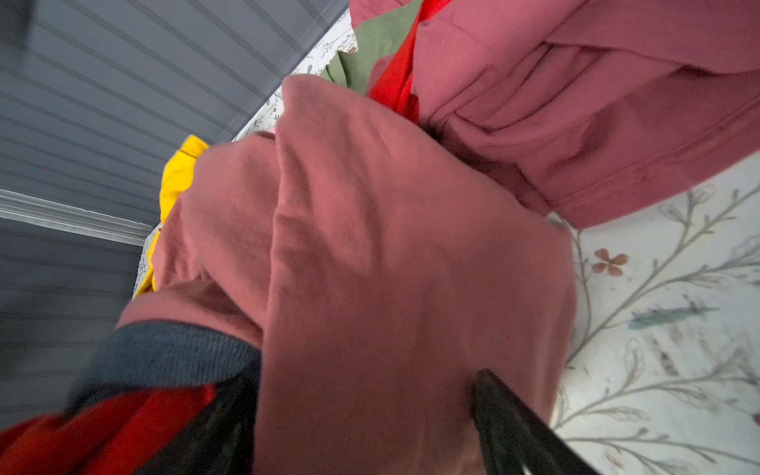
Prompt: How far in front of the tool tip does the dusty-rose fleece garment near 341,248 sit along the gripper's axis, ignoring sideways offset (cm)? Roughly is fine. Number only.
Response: 2

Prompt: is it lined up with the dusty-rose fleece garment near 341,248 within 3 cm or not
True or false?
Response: false

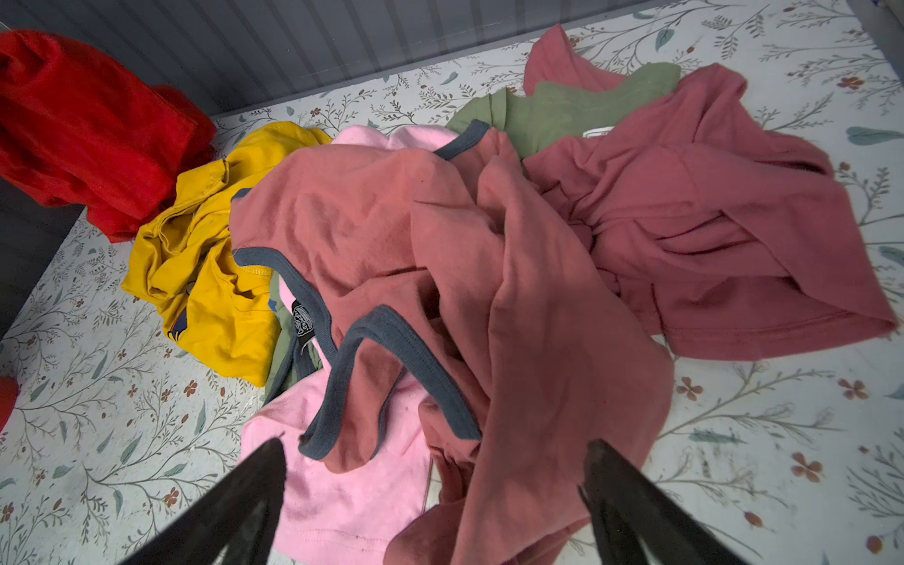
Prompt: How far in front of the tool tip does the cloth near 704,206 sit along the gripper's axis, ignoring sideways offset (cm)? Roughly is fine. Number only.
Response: 12

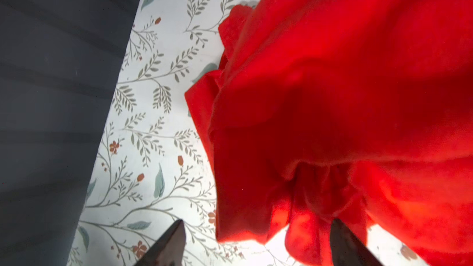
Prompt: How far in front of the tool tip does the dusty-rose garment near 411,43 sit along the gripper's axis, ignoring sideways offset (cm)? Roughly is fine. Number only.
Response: 2

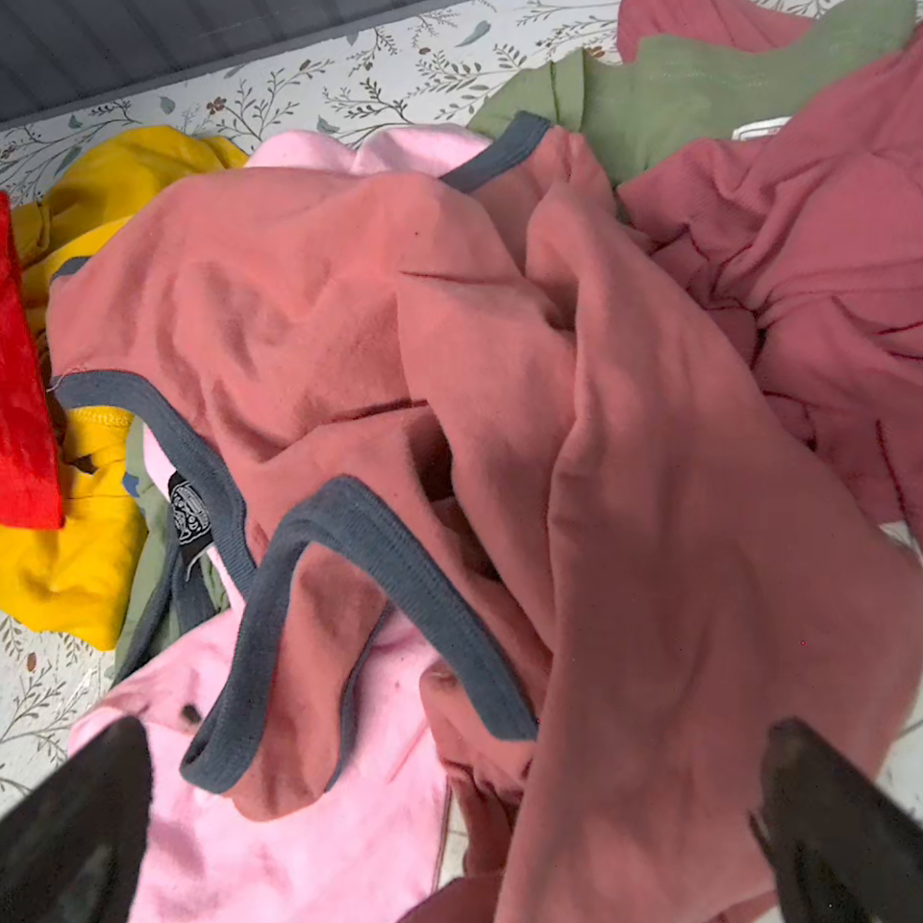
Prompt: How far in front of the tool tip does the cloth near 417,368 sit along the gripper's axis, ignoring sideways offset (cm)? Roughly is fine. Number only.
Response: 13

